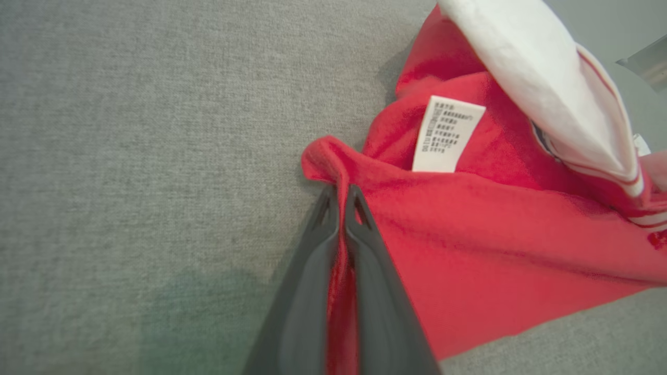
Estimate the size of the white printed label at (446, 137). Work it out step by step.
Physical size: about 3.1 cm
Edges: (437, 171), (457, 100)
Size in the image = sqrt((457 - 437)^2 + (171 - 100)^2) = 74 px
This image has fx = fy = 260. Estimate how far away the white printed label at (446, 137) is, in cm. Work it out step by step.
Distance = focal length * physical size / size in the image = 260 * 3.1 / 74 = 10.9 cm
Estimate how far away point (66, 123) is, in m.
0.096
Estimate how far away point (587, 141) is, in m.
0.118
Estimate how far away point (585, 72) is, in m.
0.146
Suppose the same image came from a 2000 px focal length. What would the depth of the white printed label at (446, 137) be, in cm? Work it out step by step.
Distance = focal length * physical size / size in the image = 2000 * 3.1 / 74 = 83.8 cm
